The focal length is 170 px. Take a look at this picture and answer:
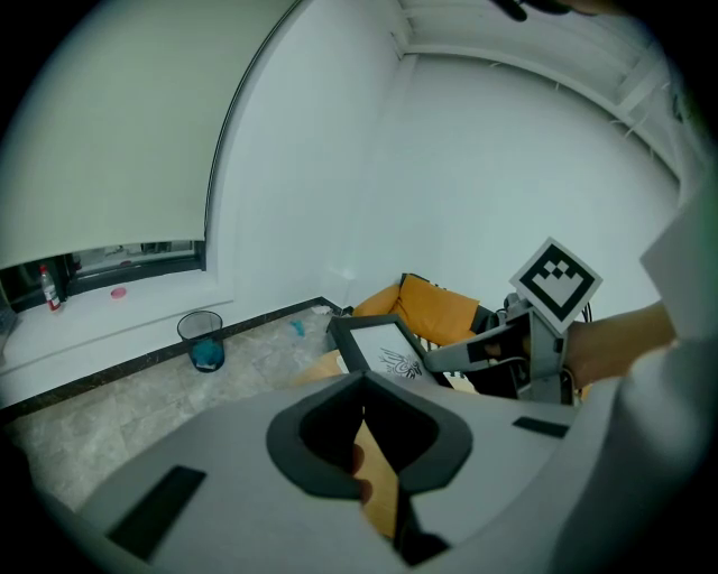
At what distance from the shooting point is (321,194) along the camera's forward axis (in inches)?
43.74

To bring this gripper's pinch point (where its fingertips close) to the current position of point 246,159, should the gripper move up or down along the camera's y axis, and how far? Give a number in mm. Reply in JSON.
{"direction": "up", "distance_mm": 677}

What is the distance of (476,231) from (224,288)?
5.382 feet

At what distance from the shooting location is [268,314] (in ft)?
3.882

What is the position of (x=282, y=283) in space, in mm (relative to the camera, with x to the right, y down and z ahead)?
(-560, -36, 1179)

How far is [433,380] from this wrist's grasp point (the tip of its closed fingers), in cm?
11.7

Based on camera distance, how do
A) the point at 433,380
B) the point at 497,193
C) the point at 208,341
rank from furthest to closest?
the point at 497,193 > the point at 208,341 > the point at 433,380

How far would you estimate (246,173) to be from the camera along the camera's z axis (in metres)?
0.650

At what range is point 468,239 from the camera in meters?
1.053

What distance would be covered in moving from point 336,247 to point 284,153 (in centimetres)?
88.7

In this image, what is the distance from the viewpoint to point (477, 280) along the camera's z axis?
107.4cm

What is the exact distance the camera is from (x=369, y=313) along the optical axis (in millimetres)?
785

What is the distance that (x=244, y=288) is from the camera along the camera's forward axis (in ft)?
3.051

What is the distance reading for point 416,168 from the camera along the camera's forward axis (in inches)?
43.51

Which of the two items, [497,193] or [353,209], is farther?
[353,209]

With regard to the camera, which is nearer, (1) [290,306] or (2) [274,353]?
(2) [274,353]

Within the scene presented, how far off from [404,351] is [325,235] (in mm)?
1309

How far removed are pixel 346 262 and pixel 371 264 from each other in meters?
0.258

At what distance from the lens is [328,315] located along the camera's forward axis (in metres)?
1.560

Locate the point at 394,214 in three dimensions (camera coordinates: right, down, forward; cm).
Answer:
(28.2, -58.0, 126.1)

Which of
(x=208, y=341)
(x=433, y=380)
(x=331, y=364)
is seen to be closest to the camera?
(x=433, y=380)

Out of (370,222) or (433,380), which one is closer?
(433,380)

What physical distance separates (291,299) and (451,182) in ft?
5.025

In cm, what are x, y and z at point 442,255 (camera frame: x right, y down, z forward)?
(61.5, -24.2, 115.6)

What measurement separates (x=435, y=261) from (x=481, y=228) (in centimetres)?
41.1

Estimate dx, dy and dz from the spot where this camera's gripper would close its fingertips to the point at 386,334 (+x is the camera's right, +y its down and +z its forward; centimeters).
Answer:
(2.6, 0.3, 9.0)

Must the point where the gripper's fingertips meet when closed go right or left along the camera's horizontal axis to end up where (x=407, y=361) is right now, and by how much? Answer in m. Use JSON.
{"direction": "right", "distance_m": 0.049}
